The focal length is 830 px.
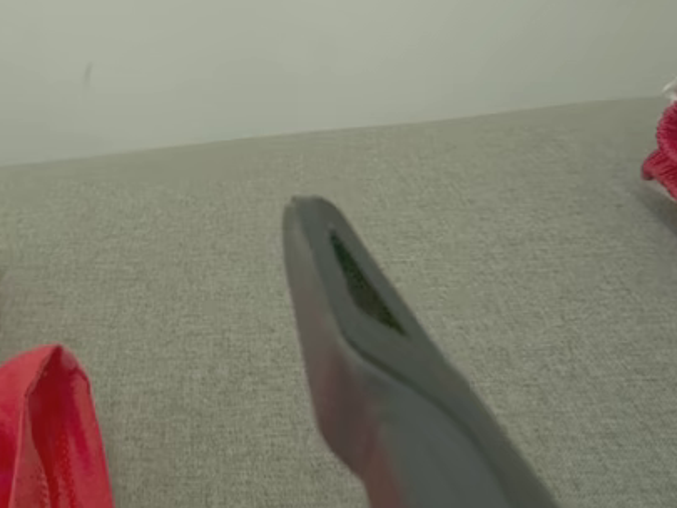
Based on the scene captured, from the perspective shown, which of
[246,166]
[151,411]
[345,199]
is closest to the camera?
[151,411]

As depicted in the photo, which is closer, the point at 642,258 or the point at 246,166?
the point at 642,258

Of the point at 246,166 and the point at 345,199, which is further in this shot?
the point at 246,166

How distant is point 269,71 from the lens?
0.612 metres

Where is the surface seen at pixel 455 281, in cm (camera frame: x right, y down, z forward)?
(4.3, 1.0, 33.2)

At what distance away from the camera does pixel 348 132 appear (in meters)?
0.471

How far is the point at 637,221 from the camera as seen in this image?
373mm

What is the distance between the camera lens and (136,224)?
377 millimetres

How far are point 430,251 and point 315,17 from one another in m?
0.304

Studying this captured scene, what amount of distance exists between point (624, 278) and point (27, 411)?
9.01 inches

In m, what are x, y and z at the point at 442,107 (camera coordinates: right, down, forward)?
(0.076, -0.112, 0.642)

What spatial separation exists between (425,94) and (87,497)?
480 mm

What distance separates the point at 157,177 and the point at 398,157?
0.125 meters

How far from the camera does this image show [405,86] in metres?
0.631

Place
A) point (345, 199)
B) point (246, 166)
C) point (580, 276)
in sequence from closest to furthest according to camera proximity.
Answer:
point (580, 276), point (345, 199), point (246, 166)

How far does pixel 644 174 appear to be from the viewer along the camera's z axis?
384mm

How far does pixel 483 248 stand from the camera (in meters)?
0.353

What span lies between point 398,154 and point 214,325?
0.556ft

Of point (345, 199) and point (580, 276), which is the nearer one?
point (580, 276)

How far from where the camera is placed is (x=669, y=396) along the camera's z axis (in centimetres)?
28.4

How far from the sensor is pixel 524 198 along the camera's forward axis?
1.287ft

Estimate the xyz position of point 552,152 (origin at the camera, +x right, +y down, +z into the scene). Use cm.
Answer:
(10.3, -5.1, 43.5)

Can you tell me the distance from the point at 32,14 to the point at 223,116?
164 mm
